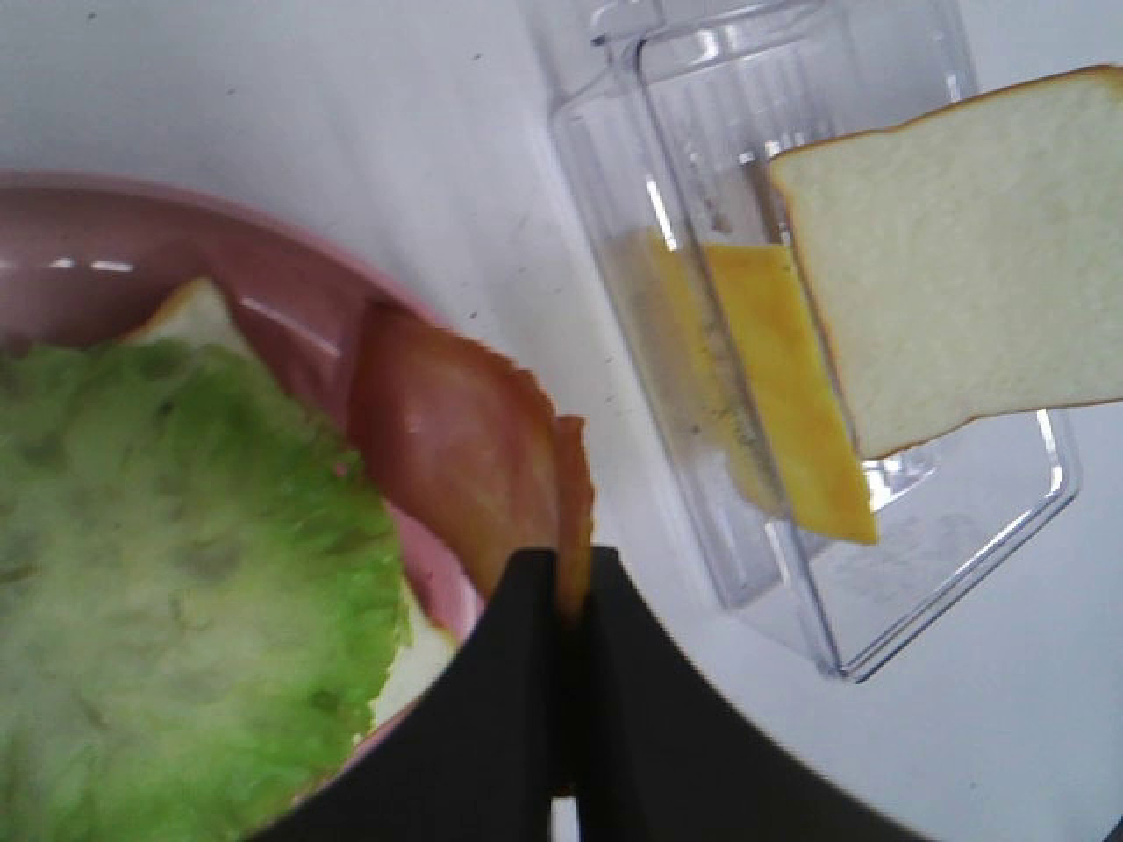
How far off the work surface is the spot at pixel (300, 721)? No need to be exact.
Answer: ~0.03 m
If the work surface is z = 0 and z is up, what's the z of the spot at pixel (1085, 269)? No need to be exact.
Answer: ~0.08 m
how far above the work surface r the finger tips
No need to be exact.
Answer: ~0.12 m
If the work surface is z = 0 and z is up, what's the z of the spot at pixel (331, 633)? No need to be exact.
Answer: ~0.03 m
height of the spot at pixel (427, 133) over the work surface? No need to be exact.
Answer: ~0.00 m
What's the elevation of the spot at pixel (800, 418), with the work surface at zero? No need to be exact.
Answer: ~0.07 m
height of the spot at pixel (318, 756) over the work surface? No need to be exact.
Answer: ~0.03 m
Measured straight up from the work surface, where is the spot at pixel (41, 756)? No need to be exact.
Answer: ~0.03 m
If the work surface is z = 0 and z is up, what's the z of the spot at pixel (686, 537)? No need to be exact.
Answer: ~0.00 m
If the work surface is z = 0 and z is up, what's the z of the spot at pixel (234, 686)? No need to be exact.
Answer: ~0.03 m
